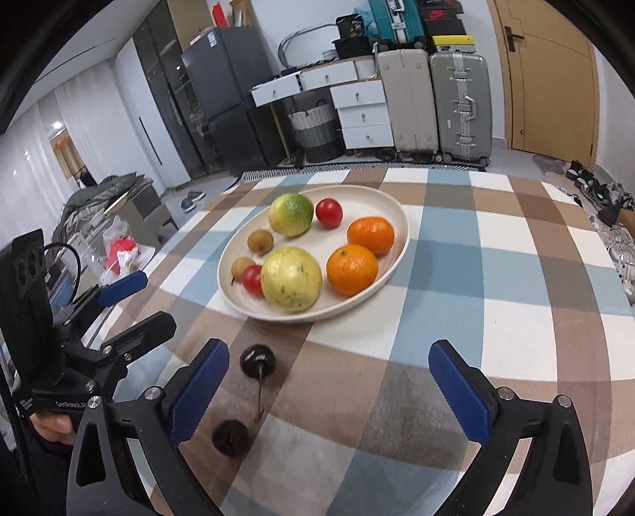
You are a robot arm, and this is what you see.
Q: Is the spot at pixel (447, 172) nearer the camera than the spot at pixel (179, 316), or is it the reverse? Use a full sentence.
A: Of the spot at pixel (447, 172) and the spot at pixel (179, 316), the camera is closer to the spot at pixel (179, 316).
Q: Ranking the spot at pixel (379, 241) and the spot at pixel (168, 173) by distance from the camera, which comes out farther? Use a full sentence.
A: Of the two, the spot at pixel (379, 241) and the spot at pixel (168, 173), the farther is the spot at pixel (168, 173).
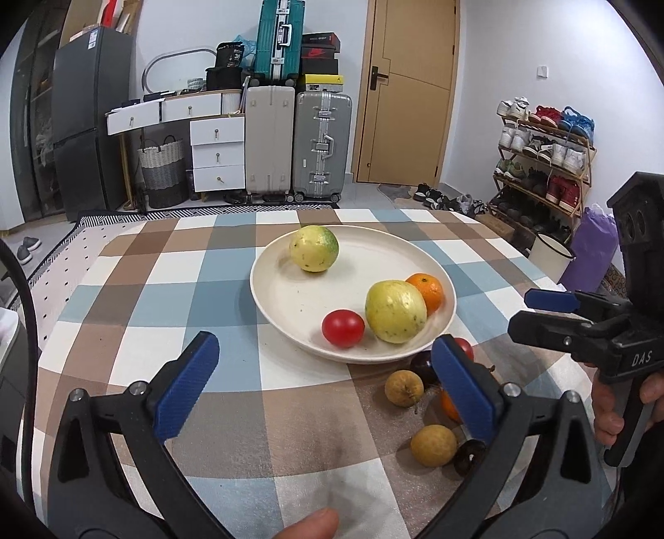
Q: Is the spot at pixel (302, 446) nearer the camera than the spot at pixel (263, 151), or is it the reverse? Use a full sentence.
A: Of the spot at pixel (302, 446) and the spot at pixel (263, 151), the camera is closer to the spot at pixel (302, 446).
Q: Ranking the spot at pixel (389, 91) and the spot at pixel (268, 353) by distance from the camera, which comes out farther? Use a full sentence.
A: Of the two, the spot at pixel (389, 91) and the spot at pixel (268, 353), the farther is the spot at pixel (389, 91).
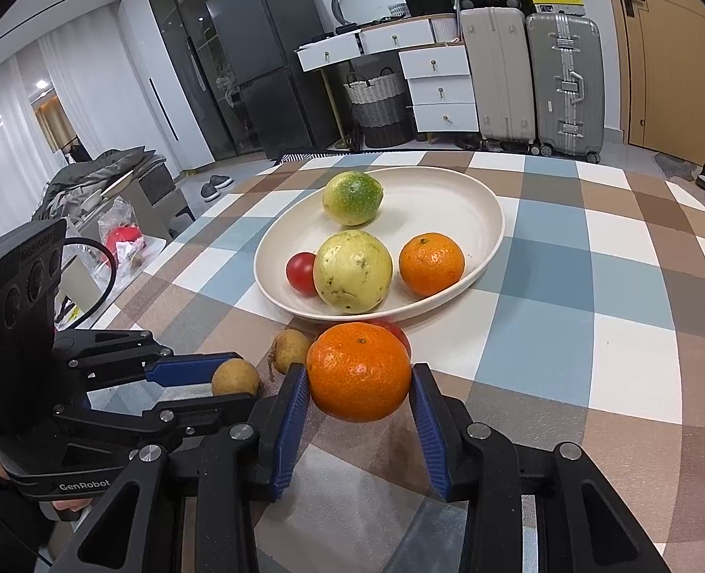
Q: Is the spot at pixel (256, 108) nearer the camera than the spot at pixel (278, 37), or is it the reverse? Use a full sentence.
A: Of the spot at pixel (256, 108) and the spot at pixel (278, 37), the camera is closer to the spot at pixel (278, 37).
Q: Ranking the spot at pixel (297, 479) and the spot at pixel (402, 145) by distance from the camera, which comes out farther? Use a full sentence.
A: Of the two, the spot at pixel (297, 479) and the spot at pixel (402, 145), the farther is the spot at pixel (402, 145).
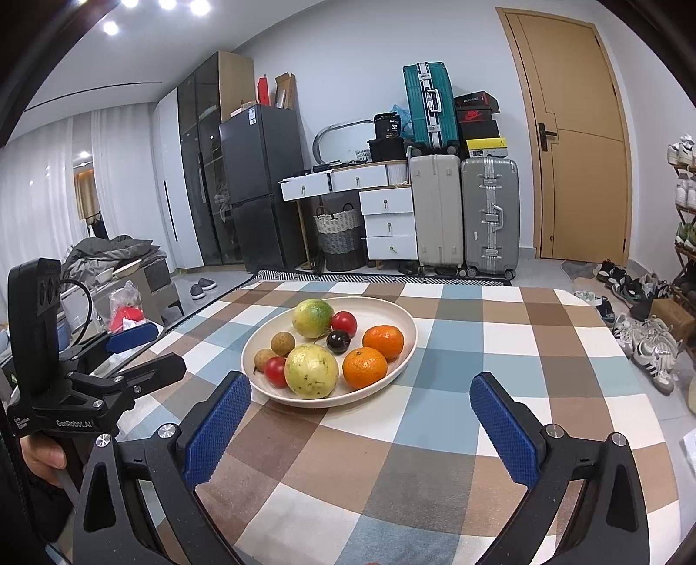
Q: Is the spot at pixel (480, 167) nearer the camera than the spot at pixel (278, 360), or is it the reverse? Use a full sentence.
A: Of the spot at pixel (480, 167) and the spot at pixel (278, 360), the camera is closer to the spot at pixel (278, 360).
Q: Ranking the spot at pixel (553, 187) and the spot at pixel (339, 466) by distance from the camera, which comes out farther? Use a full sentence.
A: Of the two, the spot at pixel (553, 187) and the spot at pixel (339, 466), the farther is the spot at pixel (553, 187).
